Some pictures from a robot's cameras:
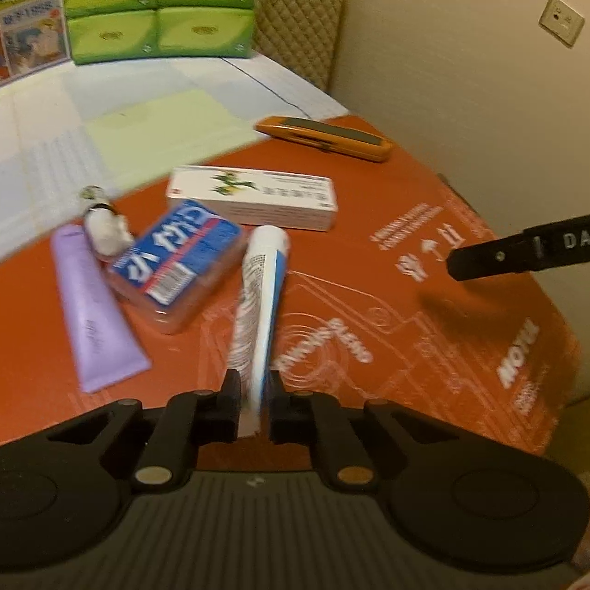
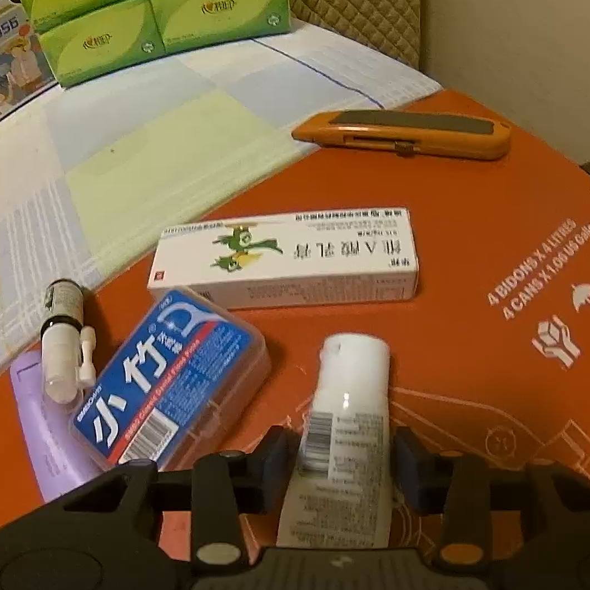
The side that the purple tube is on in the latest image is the left.
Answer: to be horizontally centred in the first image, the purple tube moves right.
